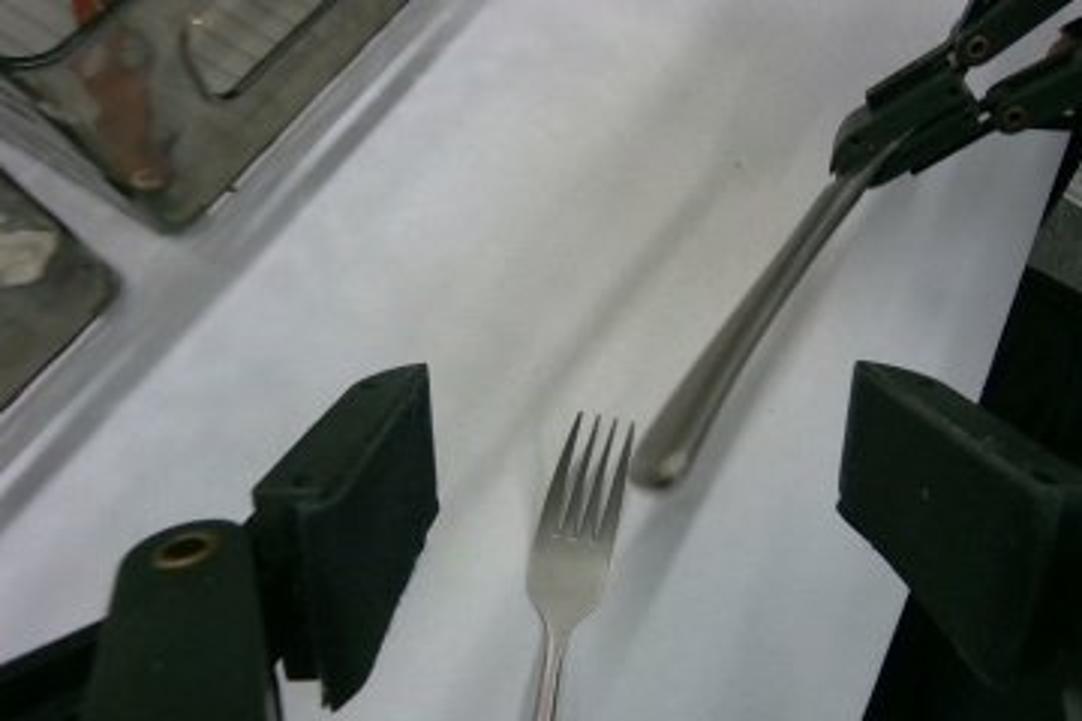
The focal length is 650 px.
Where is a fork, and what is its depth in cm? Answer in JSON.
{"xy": [578, 527], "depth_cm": 20.2}
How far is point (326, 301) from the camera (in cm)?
21.2
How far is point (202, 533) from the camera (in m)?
0.067
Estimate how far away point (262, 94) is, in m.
0.205
